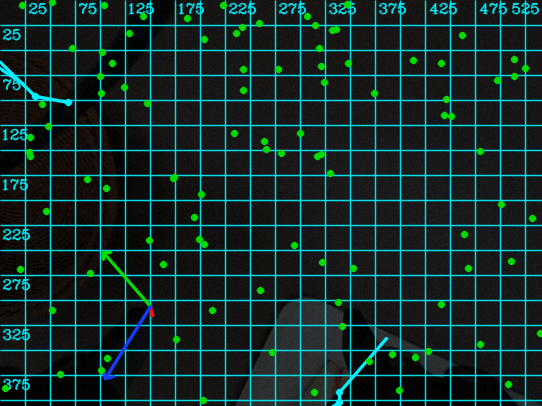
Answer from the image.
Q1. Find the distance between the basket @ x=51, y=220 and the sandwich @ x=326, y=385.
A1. 37.4 cm.

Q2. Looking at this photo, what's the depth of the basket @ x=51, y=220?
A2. 38.2 cm.

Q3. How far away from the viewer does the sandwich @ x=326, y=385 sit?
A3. 37.8 cm.

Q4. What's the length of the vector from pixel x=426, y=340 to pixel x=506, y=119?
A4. 25.3 cm.

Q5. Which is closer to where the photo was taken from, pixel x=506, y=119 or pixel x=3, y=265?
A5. Pixel x=506, y=119.

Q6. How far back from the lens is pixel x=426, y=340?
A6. 36.7 cm.

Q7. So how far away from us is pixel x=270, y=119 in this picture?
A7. 36.6 cm.

